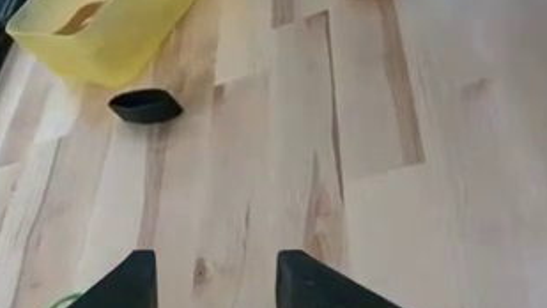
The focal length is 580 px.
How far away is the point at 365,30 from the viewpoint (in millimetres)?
398

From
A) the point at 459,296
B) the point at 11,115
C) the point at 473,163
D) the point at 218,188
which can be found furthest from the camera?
the point at 11,115

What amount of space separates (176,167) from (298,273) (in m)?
0.298

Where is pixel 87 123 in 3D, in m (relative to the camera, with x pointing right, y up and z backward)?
(-0.155, 0.026, -0.461)

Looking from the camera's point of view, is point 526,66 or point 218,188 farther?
point 218,188

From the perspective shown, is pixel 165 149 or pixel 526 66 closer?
pixel 526 66

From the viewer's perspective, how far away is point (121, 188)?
393 mm

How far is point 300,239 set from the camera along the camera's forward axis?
0.313 m

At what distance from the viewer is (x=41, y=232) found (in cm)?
39.7

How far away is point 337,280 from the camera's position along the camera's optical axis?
0.306ft

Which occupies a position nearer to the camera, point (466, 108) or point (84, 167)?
point (466, 108)

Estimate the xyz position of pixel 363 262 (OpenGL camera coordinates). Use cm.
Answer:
(4.2, -5.3, -29.1)

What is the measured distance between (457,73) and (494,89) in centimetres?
2.4

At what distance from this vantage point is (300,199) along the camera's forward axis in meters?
0.330

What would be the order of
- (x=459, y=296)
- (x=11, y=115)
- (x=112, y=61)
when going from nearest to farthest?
(x=459, y=296), (x=112, y=61), (x=11, y=115)

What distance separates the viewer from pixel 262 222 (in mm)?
330

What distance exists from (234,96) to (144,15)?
12.6cm

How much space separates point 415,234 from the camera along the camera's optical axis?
29.2 cm

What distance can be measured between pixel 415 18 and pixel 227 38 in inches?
5.60

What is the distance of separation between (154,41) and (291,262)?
0.412 meters

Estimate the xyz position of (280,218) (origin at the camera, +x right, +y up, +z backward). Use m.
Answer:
(0.002, -0.036, -0.327)

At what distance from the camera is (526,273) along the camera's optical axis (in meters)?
0.262

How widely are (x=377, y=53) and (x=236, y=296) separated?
179 millimetres
